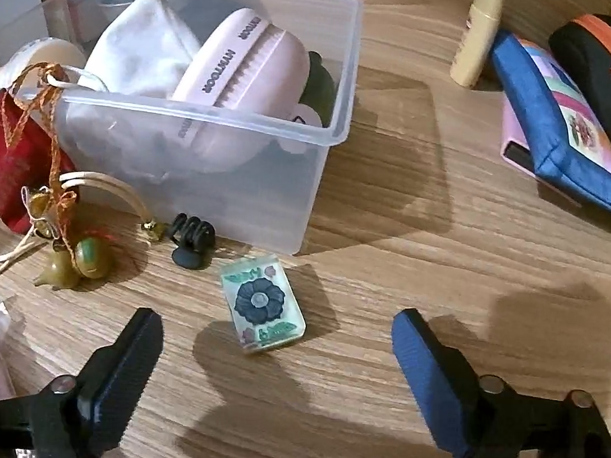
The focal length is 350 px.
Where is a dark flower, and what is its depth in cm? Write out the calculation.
Location: (258, 303)
Edge pixels: (240, 286), (280, 316)
Apparent size = sqrt((280 - 240)**2 + (316 - 286)**2) = 50 px
Real size ~ 1.9 cm
Distance from the camera = focal length * real size / apparent size = 350 * 1.9 / 50 = 13.3 cm
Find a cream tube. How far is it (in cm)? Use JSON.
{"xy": [485, 12], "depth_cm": 20.8}
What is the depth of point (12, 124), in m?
0.11
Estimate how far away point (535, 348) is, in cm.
12.9
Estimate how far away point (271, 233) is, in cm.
14.7
